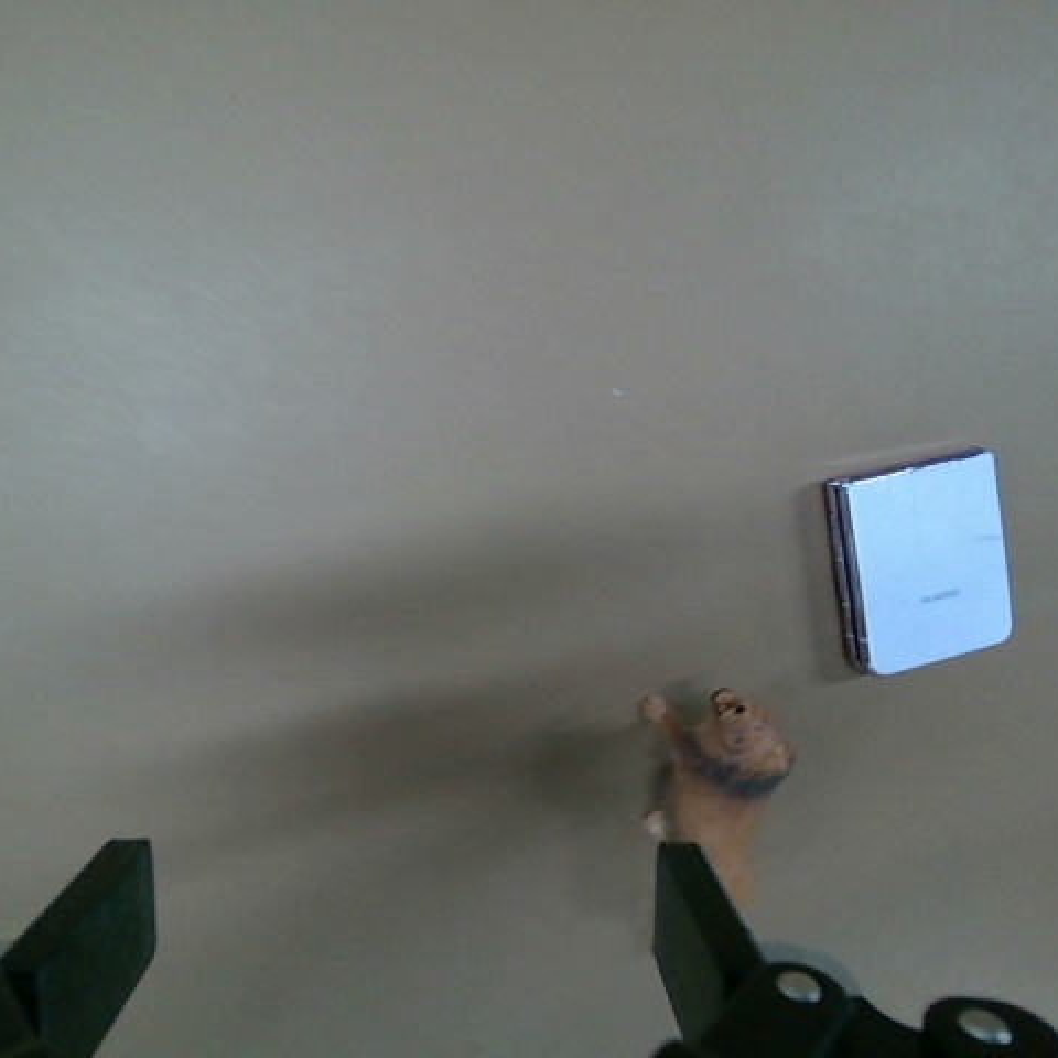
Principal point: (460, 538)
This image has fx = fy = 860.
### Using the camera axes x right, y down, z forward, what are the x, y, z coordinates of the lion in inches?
(3.7, 3.4, 11.9)

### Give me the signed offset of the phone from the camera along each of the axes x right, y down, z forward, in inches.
(7.6, 0.4, 14.1)

